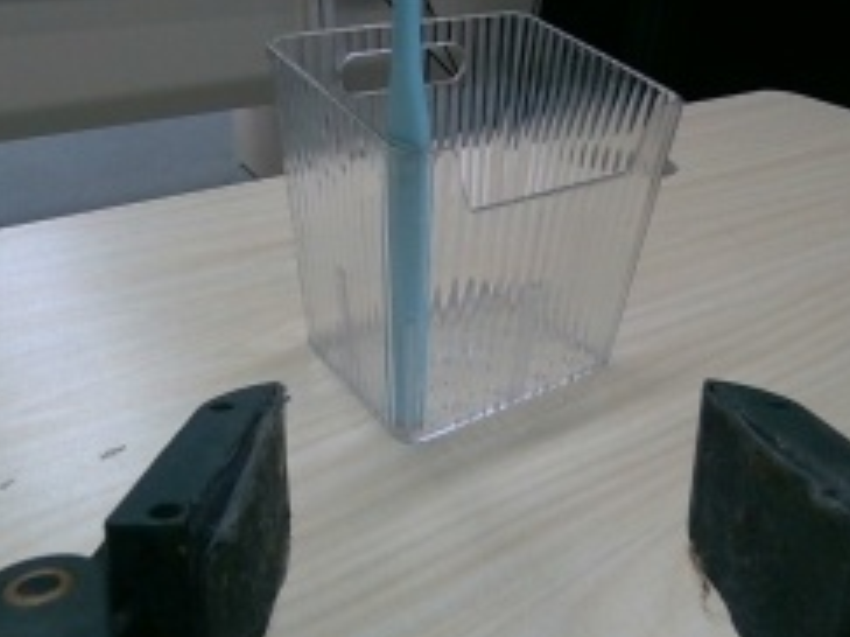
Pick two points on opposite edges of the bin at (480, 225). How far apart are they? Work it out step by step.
Physical size ≈ 14.6 cm
Edge pixels: (468, 20), (516, 405)
Size in pixels = √((516 − 468)² + (405 − 20)²) = 388 px
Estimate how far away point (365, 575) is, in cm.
21.8
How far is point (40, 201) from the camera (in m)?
2.12
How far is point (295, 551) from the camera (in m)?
0.22
